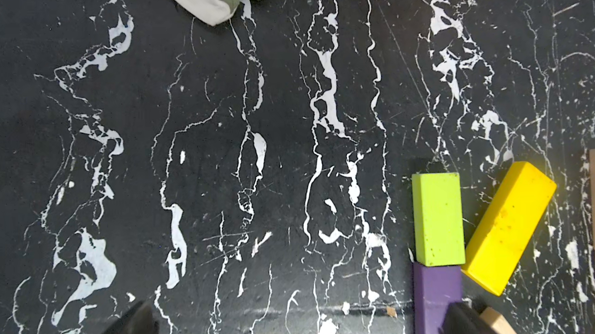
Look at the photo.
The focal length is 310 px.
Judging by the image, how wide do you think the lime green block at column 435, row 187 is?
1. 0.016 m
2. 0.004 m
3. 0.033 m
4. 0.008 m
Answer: 3. 0.033 m
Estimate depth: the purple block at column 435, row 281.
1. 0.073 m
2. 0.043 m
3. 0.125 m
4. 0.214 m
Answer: 4. 0.214 m
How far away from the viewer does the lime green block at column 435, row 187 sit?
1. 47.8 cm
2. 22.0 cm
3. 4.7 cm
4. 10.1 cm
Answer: 2. 22.0 cm
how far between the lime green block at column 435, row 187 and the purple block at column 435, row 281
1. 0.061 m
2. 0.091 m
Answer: 1. 0.061 m
